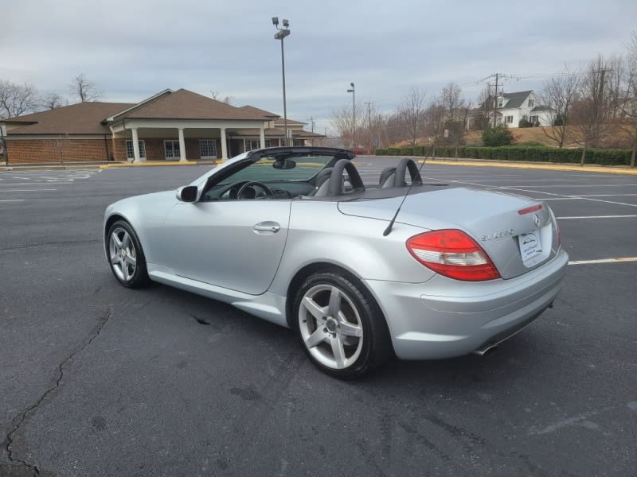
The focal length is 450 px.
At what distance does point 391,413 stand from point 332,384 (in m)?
0.45

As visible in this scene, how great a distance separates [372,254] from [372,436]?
3.14 ft

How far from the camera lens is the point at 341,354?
2.80m

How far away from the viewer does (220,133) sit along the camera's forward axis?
4316 cm

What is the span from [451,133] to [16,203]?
45422 mm

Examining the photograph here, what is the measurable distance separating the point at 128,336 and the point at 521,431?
280 cm

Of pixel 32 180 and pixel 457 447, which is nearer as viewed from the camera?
pixel 457 447

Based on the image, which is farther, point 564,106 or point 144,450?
point 564,106

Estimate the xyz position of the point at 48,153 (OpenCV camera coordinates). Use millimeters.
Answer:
(-24619, -7723, 41406)

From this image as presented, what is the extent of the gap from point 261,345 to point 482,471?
1783 mm

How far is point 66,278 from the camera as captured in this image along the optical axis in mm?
5070

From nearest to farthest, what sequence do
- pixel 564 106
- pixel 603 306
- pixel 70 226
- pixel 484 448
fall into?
1. pixel 484 448
2. pixel 603 306
3. pixel 70 226
4. pixel 564 106

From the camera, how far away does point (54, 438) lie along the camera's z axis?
90.7 inches

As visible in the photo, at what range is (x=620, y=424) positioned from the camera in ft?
7.81

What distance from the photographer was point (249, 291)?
10.9 feet

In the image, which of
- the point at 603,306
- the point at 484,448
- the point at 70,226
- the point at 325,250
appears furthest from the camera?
the point at 70,226

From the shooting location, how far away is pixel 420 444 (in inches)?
89.0

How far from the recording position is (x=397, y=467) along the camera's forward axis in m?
2.10

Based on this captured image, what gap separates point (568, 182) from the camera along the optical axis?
58.8 ft

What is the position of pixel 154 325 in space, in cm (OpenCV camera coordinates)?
(-135, 72, 374)

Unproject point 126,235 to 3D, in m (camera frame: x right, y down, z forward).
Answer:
(-1.91, -0.03, 4.51)

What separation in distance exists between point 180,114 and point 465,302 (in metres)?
38.7

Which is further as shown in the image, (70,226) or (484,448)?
(70,226)
